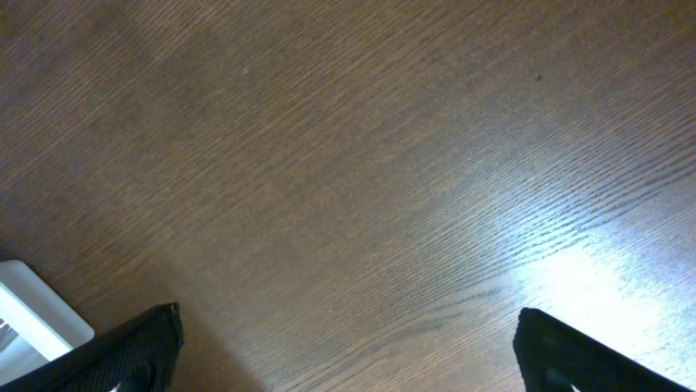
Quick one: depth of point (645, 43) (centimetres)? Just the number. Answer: 21.6
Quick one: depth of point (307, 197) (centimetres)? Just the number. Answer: 24.4
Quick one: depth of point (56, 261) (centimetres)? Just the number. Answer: 25.9
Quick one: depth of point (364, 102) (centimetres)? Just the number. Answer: 22.7
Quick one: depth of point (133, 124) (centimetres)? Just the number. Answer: 23.3
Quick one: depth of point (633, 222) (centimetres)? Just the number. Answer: 24.5
